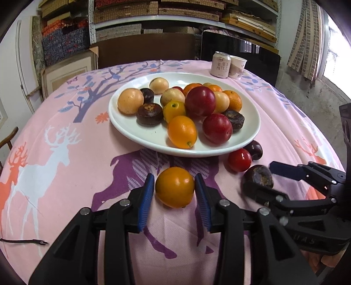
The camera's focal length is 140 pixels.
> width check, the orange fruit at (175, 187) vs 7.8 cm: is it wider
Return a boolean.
false
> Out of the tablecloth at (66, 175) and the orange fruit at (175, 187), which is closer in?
The orange fruit is nearer the lens.
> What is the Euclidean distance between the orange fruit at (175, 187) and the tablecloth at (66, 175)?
Best guess: 14.8 cm.
